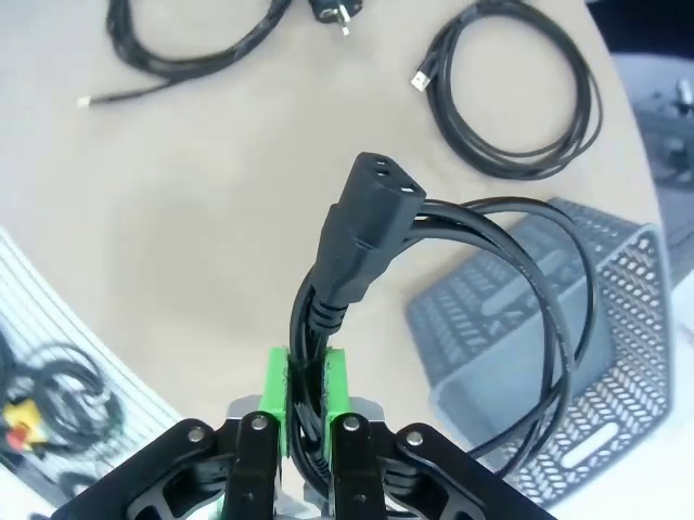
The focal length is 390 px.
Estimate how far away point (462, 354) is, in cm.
26.2
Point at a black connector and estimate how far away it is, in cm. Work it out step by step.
Location: (367, 226)
Opposite edges: (322, 229), (389, 263)
Apparent size = √((389 - 322)² + (263 - 229)²) = 75 px
Actual size ≈ 2.1 cm
Distance = focal length · actual size / apparent size = 390 · 2.1 / 75 = 10.9 cm
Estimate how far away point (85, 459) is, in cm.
58.0
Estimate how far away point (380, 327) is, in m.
0.378
